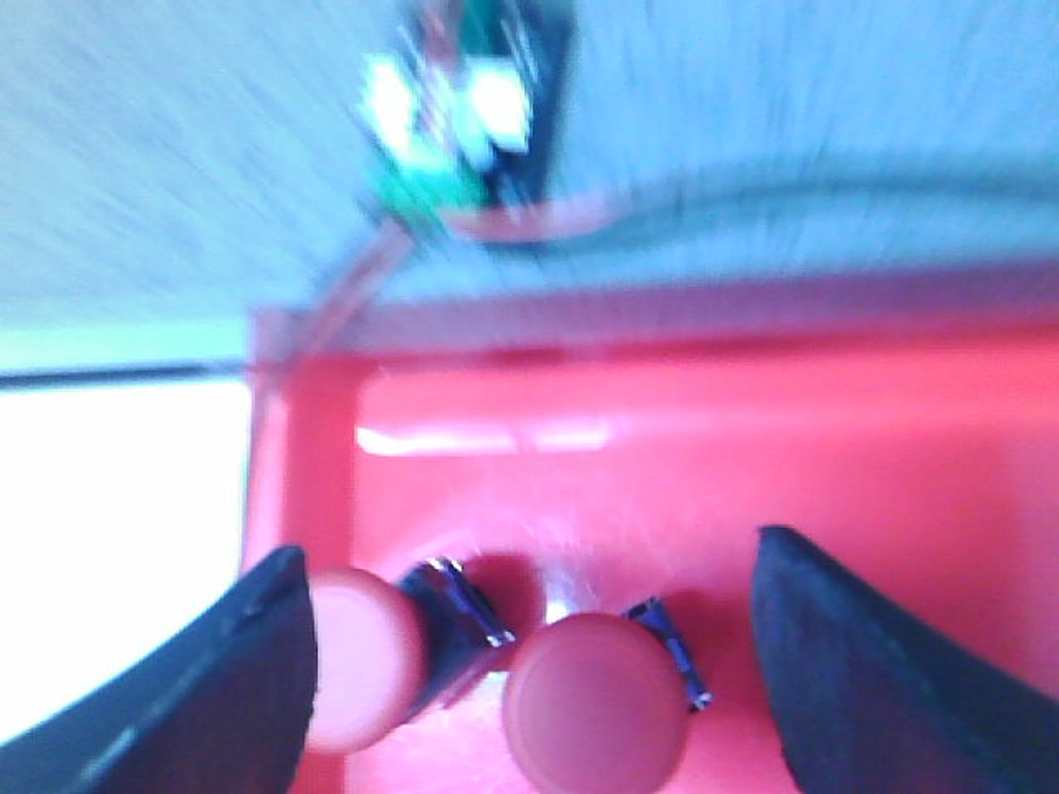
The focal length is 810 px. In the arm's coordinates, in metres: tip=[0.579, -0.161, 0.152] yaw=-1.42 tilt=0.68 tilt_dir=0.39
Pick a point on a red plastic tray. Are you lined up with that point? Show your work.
Red plastic tray: pixel (626, 472)
Spot straight below the gripper: (596, 610)
Offset right in the picture ≈ 0.001 m
Offset up in the picture ≈ 0.041 m
Picture right, in the arm's axes = (cos(yaw), sin(yaw)) = (cos(-1.42), sin(-1.42)) = (0.150, -0.989)
Picture up, in the arm's axes = (-sin(yaw), cos(yaw)) = (0.989, 0.150)
Move = offset right × picture right + offset up × picture up = 0.001 × (0.150, -0.989) + 0.041 × (0.989, 0.150) = (0.041, 0.005) m
Goal = tip + move = (0.579, -0.161) + (0.041, 0.005) = (0.620, -0.156) m
Distance to move = √(0.041² + 0.005²) = 0.041 m
Lined up (within 0.02 m)? 0.041 ≥ 0.02, so no
